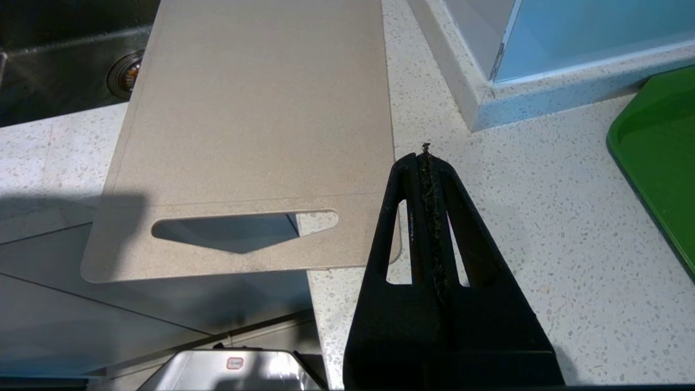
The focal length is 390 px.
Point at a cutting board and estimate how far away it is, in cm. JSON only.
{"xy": [257, 112], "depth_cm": 34.9}
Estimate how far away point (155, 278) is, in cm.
29.3
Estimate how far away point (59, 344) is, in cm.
70.1
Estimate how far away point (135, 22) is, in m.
0.70
